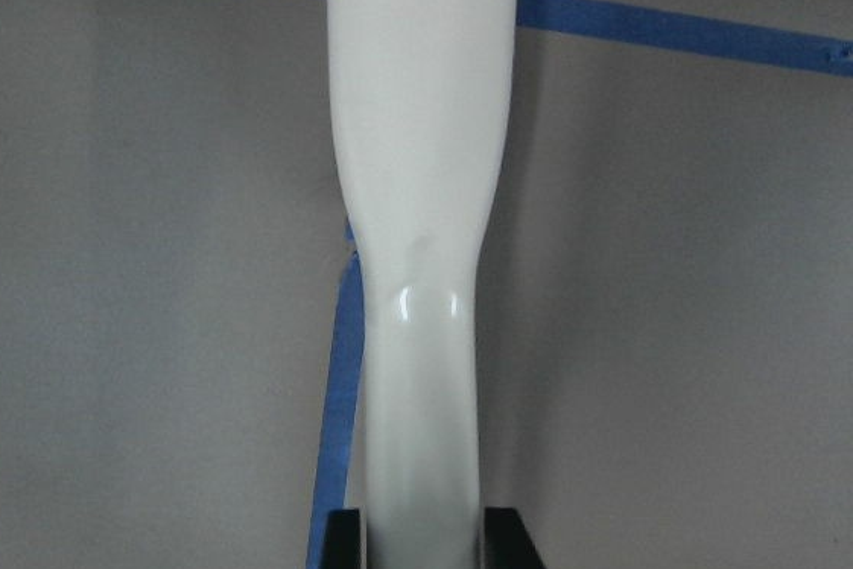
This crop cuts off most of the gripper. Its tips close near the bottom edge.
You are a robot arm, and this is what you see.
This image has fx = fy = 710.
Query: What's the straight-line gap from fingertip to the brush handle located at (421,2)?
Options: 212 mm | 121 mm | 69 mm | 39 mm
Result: 121 mm
